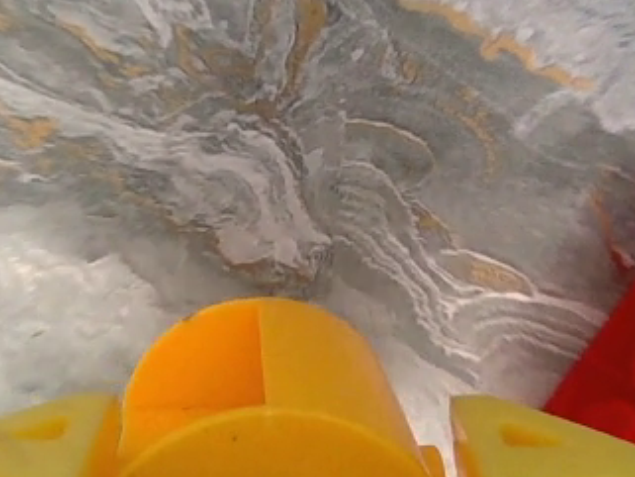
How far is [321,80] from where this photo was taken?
12.7 centimetres

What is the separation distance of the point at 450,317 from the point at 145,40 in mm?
70

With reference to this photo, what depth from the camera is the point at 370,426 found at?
0.259 feet

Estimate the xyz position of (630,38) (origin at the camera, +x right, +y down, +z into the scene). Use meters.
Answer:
(0.052, -0.033, 0.129)

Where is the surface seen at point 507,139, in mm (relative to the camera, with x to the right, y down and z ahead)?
(32, -17, 132)

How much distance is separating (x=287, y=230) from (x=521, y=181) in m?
0.040

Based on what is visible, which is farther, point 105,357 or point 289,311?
point 105,357

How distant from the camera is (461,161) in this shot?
132 mm

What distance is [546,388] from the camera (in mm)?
143

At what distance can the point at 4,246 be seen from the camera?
131mm

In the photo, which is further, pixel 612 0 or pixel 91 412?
pixel 612 0

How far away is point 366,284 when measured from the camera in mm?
136

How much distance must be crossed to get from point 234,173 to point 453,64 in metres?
0.041

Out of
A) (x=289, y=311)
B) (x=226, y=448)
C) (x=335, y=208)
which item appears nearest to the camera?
(x=226, y=448)

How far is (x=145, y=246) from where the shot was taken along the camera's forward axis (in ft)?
0.435

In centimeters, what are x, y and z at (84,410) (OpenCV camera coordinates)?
(-2.5, 1.9, 8.5)

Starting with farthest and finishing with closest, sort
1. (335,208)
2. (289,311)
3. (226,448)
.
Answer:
(335,208)
(289,311)
(226,448)

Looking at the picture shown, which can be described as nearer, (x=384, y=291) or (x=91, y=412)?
(x=91, y=412)

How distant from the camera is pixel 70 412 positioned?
0.279 feet

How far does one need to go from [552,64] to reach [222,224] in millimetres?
62

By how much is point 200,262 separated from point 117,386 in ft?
0.089

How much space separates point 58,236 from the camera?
131 millimetres

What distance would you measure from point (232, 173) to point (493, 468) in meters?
0.071
